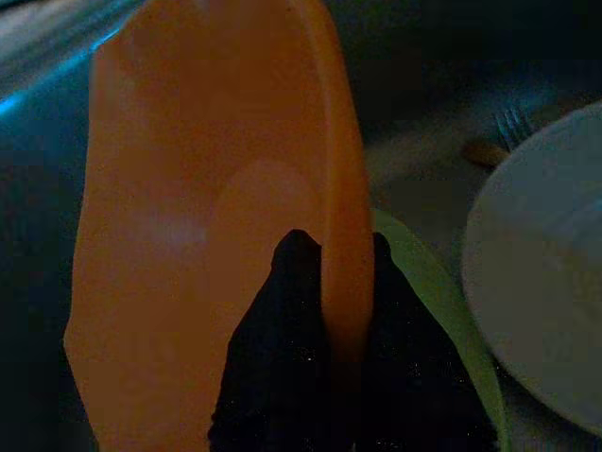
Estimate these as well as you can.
In camera coordinates, the surface at (341, 132) has a depth of 0.070m.
A straight line from the surface at (531, 159) to the surface at (97, 72) would be 0.247m long.
In camera coordinates, the surface at (222, 402) has a depth of 0.061m.
The estimated distance from the surface at (341, 132) to the surface at (222, 402) is 0.050m.
The z-distance from the camera to the surface at (97, 72) is 0.184m.
The surface at (522, 201) appears at a camera distance of 0.231m.
The surface at (531, 159) sits 0.232m from the camera.
